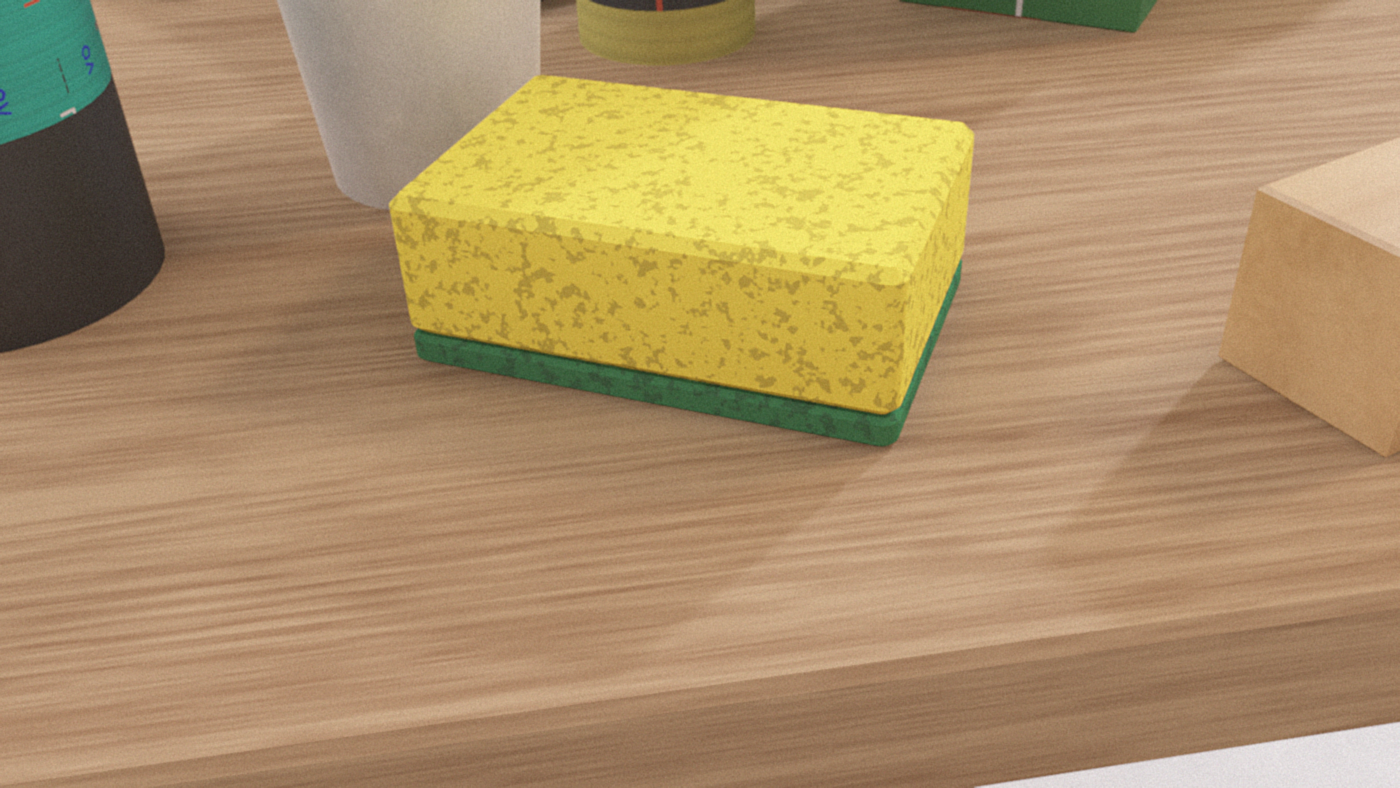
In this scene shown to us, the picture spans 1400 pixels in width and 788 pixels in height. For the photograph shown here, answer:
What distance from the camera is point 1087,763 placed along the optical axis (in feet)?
0.654

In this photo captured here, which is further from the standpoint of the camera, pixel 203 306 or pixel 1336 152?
pixel 1336 152

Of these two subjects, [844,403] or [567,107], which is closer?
[844,403]

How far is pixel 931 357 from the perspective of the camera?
0.242 meters

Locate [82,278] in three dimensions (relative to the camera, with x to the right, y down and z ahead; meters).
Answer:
(-0.119, -0.022, 0.256)

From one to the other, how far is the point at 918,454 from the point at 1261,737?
0.067 meters

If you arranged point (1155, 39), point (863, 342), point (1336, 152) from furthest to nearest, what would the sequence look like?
point (1155, 39), point (1336, 152), point (863, 342)

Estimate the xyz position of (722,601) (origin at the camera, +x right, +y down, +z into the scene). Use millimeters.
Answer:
(3, 30, 192)

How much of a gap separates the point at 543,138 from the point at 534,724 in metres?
0.113

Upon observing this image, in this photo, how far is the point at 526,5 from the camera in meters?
0.283

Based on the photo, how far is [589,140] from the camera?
24.3cm

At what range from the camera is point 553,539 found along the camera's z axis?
0.205 m

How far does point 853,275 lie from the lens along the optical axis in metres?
0.203

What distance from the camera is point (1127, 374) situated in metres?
0.235

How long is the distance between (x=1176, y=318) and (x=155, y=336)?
195 mm

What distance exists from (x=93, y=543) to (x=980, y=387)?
0.149m

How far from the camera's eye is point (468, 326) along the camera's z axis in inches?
9.30

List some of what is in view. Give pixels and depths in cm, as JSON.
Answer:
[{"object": "sponge", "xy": [693, 252], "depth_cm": 21.1}]
